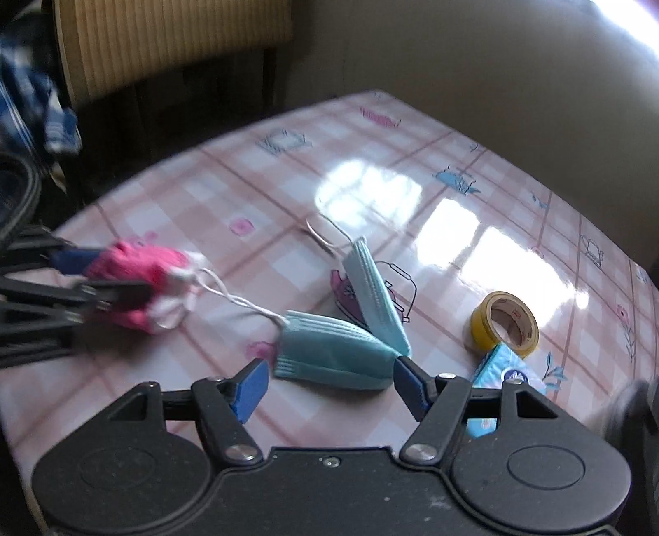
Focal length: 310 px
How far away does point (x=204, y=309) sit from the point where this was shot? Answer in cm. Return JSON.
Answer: {"result_cm": 19.1}
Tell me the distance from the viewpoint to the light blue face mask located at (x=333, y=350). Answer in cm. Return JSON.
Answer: {"result_cm": 16.3}
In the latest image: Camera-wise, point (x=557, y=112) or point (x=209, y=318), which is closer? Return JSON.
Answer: {"result": "point (x=209, y=318)"}
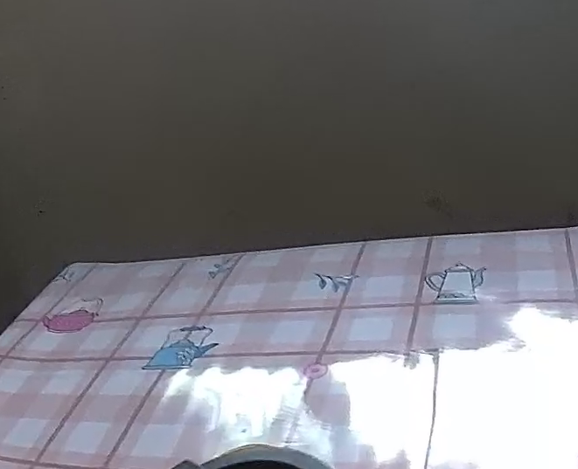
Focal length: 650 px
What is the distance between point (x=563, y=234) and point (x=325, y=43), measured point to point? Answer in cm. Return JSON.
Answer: {"result_cm": 65.7}
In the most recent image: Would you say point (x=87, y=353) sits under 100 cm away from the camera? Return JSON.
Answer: {"result": true}
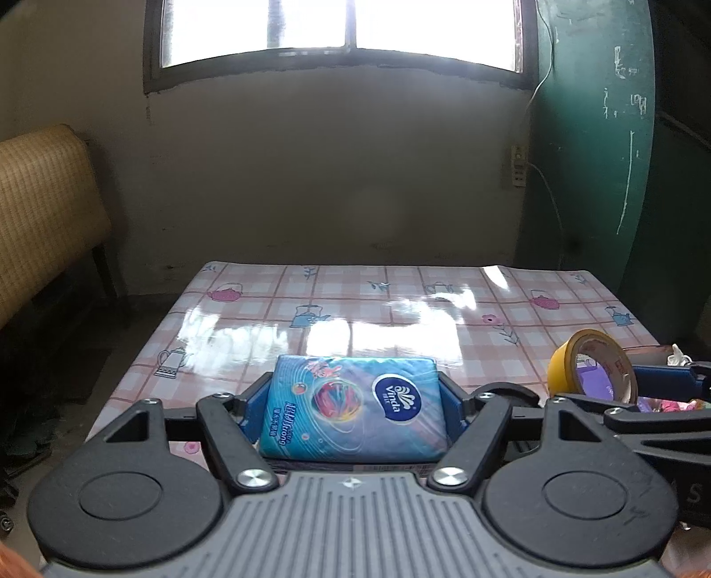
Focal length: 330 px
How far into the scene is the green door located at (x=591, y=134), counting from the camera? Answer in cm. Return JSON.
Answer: {"result_cm": 72.3}
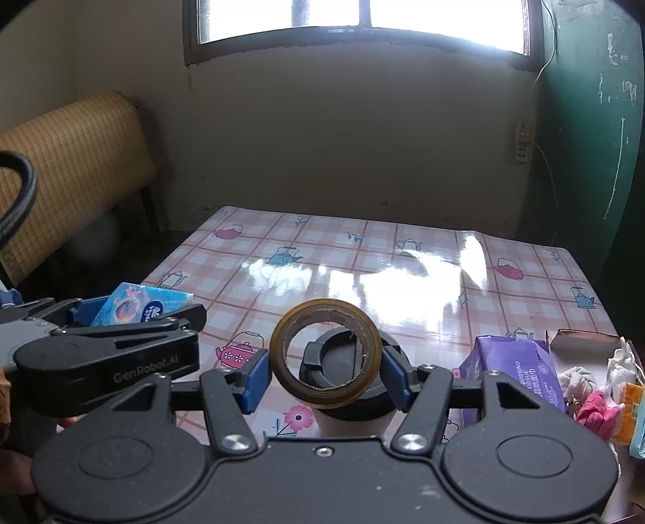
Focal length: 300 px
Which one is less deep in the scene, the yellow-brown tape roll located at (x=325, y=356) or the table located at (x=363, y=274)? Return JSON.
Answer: {"result": "yellow-brown tape roll"}
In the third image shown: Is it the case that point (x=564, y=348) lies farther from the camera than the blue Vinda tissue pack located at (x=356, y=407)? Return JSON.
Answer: {"result": true}
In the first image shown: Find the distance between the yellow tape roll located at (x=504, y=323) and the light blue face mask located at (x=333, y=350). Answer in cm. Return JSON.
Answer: {"result_cm": 15.2}
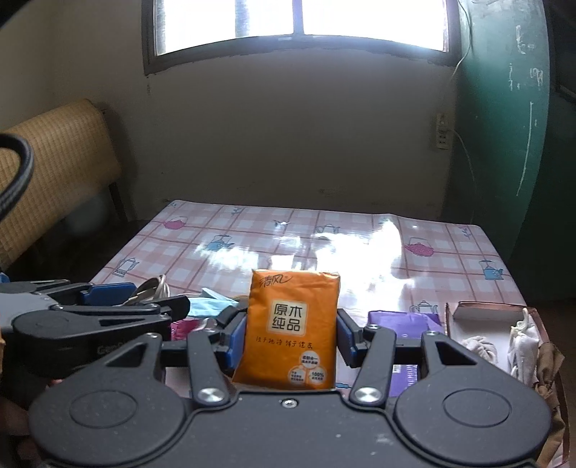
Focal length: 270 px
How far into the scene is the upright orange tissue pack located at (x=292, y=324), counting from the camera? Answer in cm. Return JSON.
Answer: {"result_cm": 12.0}
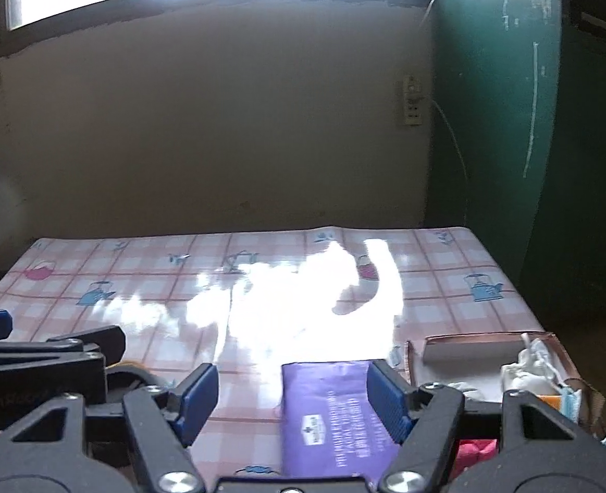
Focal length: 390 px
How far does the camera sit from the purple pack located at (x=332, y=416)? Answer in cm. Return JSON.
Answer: {"result_cm": 27.0}
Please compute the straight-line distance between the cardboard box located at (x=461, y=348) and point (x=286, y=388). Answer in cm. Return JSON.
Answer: {"result_cm": 21.0}
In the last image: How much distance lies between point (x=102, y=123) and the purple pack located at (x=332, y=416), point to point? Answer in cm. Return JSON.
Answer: {"result_cm": 112.5}
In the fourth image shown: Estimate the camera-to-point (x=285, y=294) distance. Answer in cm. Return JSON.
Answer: {"result_cm": 46.3}
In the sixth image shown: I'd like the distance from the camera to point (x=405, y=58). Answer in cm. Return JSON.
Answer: {"result_cm": 107.8}
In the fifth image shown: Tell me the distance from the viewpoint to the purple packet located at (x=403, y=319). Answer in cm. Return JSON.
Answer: {"result_cm": 28.1}
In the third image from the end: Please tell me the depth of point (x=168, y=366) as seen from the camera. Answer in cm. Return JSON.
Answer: {"result_cm": 12.5}
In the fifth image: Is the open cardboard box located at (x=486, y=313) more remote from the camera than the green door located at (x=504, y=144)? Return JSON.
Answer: {"result": false}
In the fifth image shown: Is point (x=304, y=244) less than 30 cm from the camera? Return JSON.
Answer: {"result": false}
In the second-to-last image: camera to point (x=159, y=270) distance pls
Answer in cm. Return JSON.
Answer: {"result_cm": 48.8}
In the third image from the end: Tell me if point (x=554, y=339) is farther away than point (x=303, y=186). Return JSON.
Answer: {"result": false}
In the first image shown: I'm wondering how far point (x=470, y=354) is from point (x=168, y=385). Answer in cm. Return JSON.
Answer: {"result_cm": 20.2}
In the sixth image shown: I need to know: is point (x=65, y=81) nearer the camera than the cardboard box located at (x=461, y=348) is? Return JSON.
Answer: {"result": false}
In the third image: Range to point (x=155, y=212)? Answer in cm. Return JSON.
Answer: {"result_cm": 102.7}
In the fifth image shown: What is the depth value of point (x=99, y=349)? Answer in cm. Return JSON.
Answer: {"result_cm": 8.9}
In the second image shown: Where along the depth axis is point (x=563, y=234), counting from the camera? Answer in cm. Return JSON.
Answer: {"result_cm": 56.5}
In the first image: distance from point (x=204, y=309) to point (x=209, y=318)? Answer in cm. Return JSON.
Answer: {"result_cm": 0.8}
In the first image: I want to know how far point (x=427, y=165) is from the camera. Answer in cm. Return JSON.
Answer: {"result_cm": 35.0}
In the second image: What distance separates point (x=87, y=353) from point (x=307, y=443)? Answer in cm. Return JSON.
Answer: {"result_cm": 26.2}
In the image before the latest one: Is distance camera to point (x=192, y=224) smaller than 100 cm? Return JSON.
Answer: {"result": true}
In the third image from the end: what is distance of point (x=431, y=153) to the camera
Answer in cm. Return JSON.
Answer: {"result_cm": 101.7}
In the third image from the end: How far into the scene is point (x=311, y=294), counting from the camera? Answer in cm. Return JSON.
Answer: {"result_cm": 45.8}
